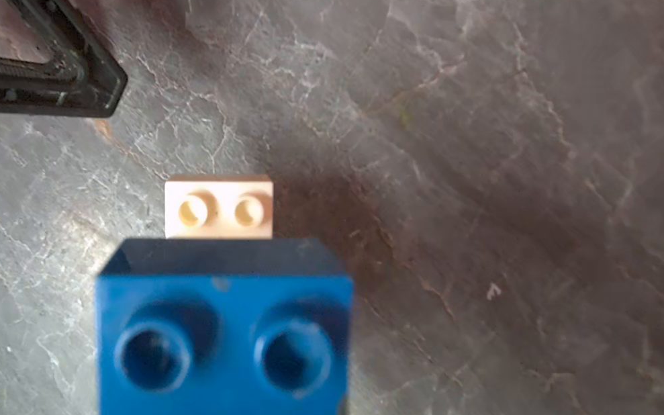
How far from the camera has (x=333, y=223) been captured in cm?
18.6

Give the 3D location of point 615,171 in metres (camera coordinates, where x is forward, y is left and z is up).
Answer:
(0.189, -0.094, 0.012)

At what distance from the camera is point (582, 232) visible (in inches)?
7.43

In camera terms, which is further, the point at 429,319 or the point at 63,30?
the point at 429,319

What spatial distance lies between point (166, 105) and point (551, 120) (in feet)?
0.480

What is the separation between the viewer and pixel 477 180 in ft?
0.615

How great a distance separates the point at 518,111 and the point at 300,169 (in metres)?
0.080

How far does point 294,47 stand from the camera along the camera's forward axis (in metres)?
0.185

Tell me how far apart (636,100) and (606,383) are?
3.61 inches

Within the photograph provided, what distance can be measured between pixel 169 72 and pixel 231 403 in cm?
15.7

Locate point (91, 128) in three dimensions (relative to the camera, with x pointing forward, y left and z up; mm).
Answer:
(181, 106, 33)

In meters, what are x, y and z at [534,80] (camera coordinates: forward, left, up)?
(0.188, -0.069, 0.043)

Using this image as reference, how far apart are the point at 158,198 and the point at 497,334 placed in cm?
13.8

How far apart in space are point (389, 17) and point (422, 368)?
0.125 metres

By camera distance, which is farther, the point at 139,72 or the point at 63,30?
the point at 139,72

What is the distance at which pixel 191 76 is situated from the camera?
0.601 feet

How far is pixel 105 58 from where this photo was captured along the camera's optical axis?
0.405 feet

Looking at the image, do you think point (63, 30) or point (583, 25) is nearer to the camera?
point (63, 30)

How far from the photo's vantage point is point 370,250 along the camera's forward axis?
18.6 centimetres

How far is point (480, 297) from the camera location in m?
0.188

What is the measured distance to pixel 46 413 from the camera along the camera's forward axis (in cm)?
18.1
